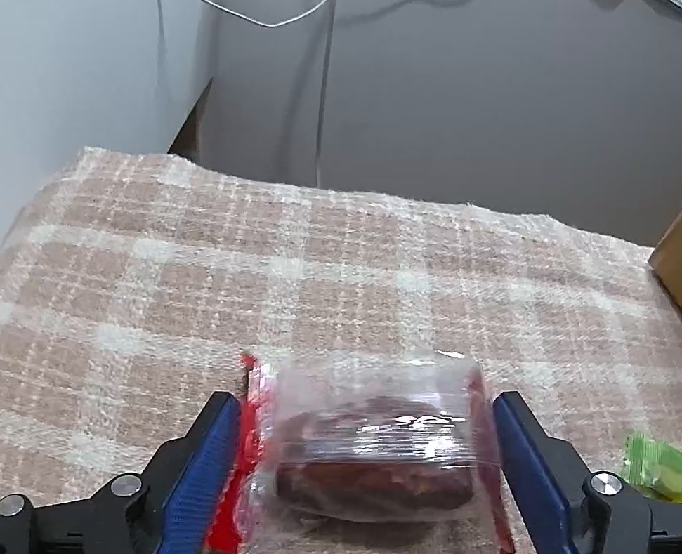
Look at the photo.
Prompt: Range to the checked cloth at column 235, row 273?
Response: Roughly 151 mm

Prompt: How far away does point column 626, row 258 sit from the point where this was shot?
Response: Roughly 216 mm

Prompt: What depth does the camera see the dark red snack at column 375, row 450 at?
Response: Roughly 98 mm

